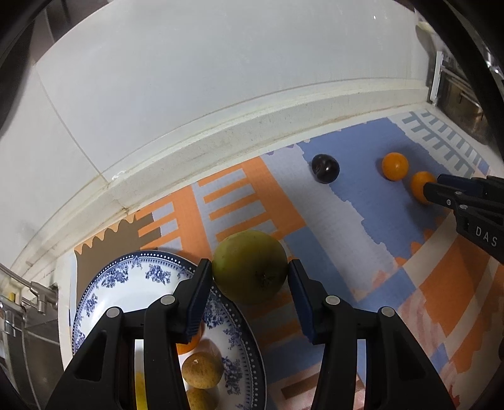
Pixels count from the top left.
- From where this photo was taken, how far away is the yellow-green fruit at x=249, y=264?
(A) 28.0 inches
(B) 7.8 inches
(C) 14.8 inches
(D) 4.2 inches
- D
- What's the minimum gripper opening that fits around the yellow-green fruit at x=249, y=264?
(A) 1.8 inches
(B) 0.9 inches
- A
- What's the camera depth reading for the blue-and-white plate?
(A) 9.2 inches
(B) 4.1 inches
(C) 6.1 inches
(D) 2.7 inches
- C
